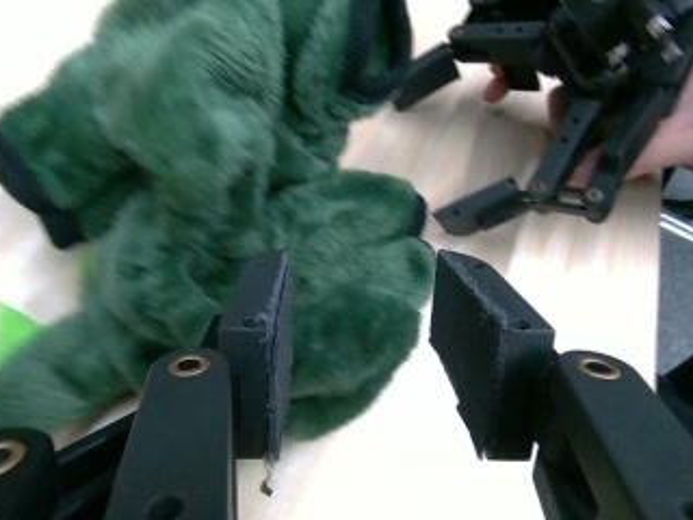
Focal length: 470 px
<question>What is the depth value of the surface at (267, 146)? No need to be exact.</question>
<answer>6 in</answer>
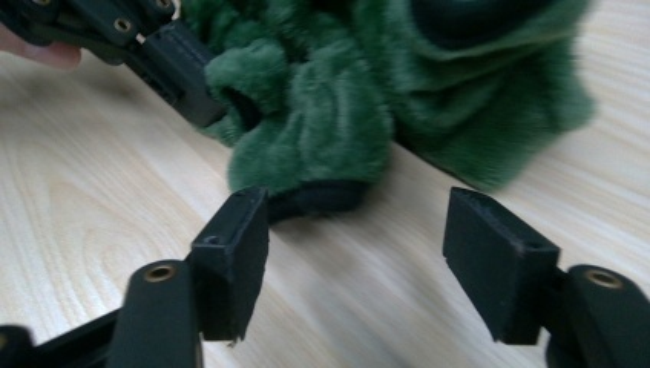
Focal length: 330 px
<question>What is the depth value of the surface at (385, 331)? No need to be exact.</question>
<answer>4 in</answer>
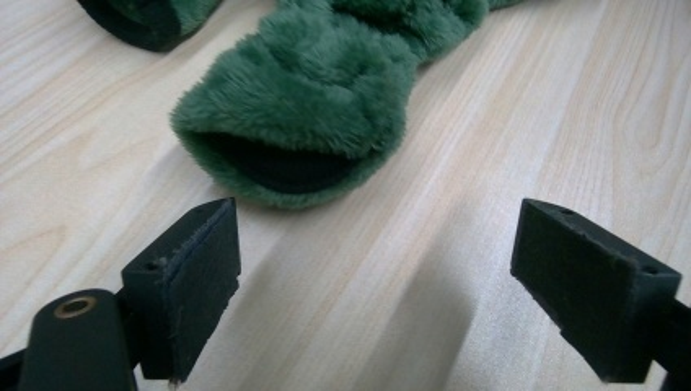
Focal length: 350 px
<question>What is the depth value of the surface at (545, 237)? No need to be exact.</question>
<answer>3 in</answer>
